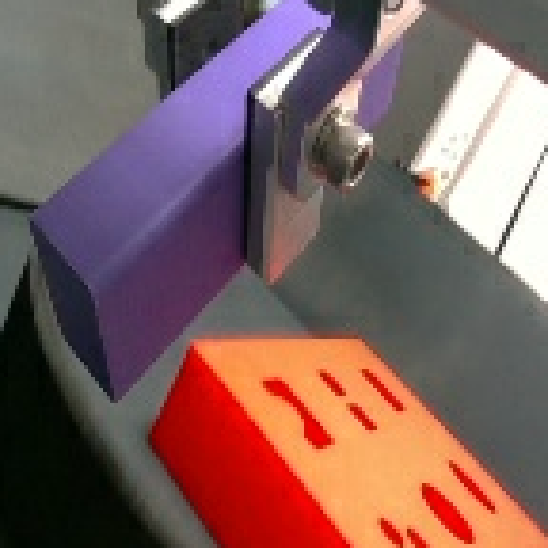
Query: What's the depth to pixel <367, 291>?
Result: 59.3 centimeters.
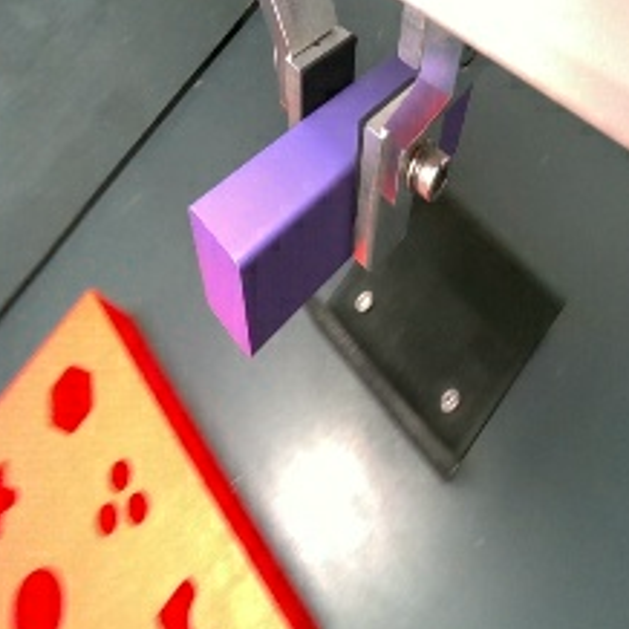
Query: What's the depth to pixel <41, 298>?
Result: 38.8 centimeters.
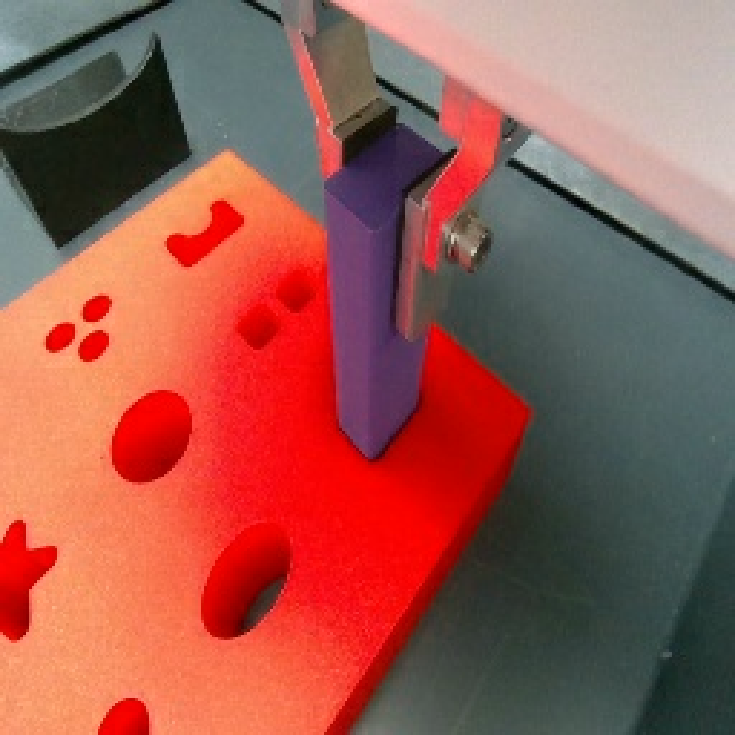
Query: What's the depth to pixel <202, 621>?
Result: 15.7 centimeters.
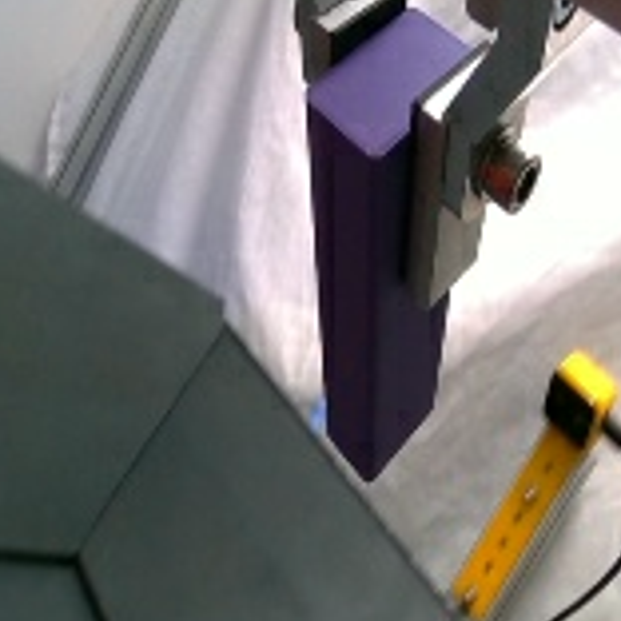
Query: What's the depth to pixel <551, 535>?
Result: 51.1 centimeters.
